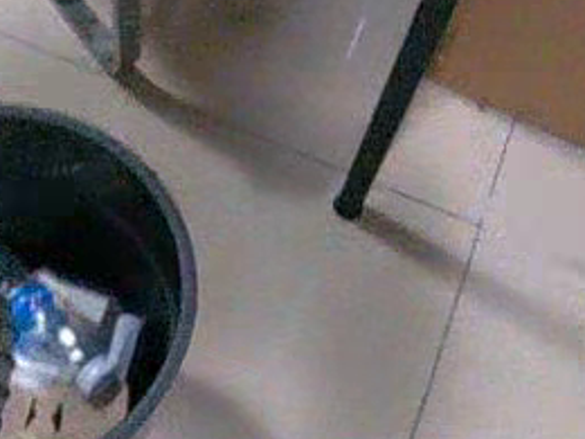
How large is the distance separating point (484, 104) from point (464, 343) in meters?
0.243

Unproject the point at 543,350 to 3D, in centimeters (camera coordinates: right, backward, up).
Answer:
(21.3, -78.3, -11.2)

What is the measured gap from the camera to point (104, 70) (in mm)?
843

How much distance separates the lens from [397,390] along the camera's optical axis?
0.747 meters

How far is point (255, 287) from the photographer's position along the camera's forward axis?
30.29 inches

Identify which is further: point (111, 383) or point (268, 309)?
point (268, 309)

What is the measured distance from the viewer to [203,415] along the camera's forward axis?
2.344 feet

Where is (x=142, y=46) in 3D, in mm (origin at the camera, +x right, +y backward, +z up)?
(-143, -860, 163)

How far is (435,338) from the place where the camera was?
772mm

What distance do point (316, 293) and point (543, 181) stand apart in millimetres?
248

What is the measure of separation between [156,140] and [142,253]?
23.9 centimetres

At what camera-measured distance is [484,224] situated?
2.716 feet

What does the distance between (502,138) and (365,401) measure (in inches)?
11.59

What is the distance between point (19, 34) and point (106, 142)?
0.361 m

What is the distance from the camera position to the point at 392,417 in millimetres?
737

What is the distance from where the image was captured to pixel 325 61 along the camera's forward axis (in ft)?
2.892

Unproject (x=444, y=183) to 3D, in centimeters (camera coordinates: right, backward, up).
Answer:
(13.7, -84.1, 3.2)

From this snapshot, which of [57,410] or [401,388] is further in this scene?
[401,388]

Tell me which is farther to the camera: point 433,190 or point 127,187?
point 433,190

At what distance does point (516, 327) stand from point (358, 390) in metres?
0.153

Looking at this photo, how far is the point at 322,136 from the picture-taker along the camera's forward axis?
2.776 ft
